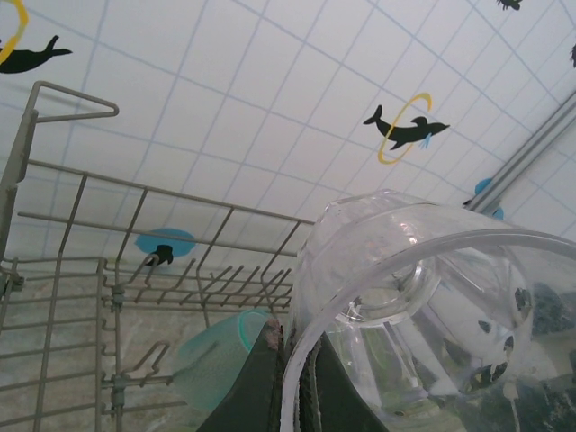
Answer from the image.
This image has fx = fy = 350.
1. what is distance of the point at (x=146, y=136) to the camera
Approximately 41.3cm.
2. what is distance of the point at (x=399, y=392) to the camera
Approximately 15.8cm.
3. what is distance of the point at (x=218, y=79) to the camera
Approximately 40.3cm.
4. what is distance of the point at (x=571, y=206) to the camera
Approximately 67.7cm.
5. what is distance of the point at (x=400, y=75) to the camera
Approximately 49.9cm.
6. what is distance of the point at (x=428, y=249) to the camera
Approximately 7.6cm.
